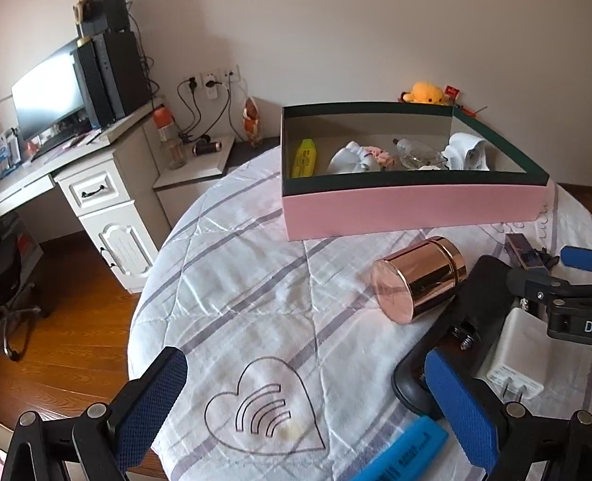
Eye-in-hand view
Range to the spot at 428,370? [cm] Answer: 9.7 cm.
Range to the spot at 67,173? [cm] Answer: 75.6 cm.
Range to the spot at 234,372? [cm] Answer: 15.9 cm.
